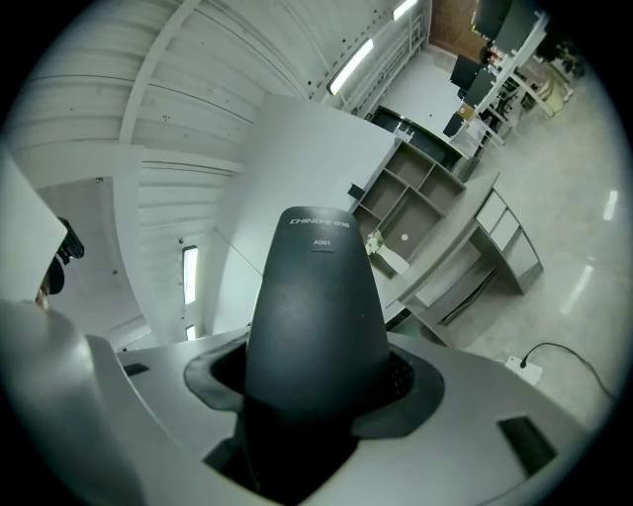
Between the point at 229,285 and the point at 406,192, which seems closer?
the point at 406,192

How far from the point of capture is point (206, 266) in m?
2.235

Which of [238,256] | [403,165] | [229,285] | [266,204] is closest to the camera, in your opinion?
[403,165]

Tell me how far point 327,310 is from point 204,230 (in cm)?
236.2

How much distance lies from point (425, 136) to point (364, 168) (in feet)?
9.343

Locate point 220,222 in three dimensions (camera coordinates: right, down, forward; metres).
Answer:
(-1.332, -0.435, 1.881)

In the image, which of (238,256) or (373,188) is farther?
(238,256)

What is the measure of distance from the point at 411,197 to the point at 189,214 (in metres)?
2.311

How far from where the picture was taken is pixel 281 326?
7.4 centimetres

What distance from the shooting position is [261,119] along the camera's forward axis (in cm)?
127.9

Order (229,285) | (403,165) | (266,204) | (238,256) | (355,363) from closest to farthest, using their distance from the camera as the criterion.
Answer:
(355,363)
(403,165)
(266,204)
(238,256)
(229,285)

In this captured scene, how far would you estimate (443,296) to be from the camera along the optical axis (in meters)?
0.843

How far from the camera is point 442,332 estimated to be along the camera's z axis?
2.471 ft

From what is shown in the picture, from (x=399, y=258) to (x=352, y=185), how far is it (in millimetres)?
617

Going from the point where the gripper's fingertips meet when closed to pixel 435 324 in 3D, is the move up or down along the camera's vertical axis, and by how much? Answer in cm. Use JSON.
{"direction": "down", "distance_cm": 42.0}

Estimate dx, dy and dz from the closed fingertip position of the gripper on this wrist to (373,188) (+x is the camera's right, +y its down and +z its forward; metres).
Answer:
(0.462, -0.558, 0.944)

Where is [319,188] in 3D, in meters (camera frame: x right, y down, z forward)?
(0.049, -0.571, 1.235)

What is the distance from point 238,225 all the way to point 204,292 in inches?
73.19

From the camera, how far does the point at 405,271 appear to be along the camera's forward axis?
897mm

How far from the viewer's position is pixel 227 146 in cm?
132.8

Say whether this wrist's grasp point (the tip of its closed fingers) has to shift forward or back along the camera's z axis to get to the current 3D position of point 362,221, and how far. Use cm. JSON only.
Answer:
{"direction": "forward", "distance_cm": 105.3}

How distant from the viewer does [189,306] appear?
2316 mm

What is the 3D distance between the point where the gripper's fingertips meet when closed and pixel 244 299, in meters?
2.275

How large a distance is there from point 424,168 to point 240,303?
8.857 ft

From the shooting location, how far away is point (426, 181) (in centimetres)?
86.0

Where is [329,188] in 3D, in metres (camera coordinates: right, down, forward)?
(0.132, -0.557, 1.203)

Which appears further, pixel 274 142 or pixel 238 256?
pixel 238 256
